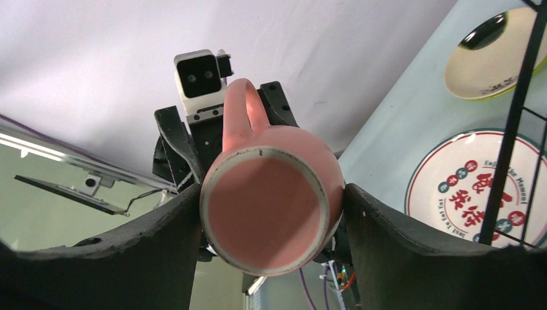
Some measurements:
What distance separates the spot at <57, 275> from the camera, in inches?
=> Close to 1.9 in.
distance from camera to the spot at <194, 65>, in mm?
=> Roughly 288 mm from the viewpoint.
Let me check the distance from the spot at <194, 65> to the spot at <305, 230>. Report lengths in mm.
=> Around 232 mm, point to point.
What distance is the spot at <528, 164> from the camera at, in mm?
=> The spot at <528, 164> sits about 330 mm away.
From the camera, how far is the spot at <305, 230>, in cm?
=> Around 11.9 cm.
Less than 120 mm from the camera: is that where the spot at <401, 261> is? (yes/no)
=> yes
